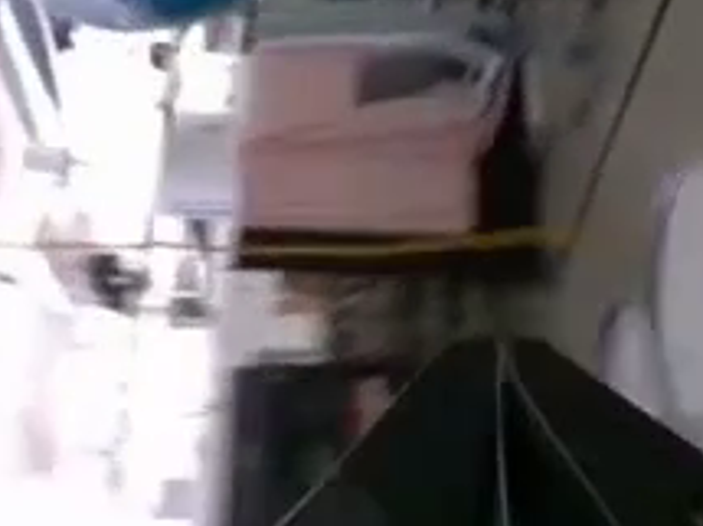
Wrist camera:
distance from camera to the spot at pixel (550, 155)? 5.2 m.
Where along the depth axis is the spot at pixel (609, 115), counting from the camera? 4.3 m.
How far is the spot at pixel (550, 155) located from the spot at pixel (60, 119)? 2.3 m.
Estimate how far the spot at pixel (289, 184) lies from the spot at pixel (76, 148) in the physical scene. 1.0 m.
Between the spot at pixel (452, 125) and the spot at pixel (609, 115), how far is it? 0.9 m.
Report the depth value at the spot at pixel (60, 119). 4.9 m.
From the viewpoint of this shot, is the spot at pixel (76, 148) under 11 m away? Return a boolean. True
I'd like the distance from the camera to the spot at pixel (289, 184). 5.0 m.
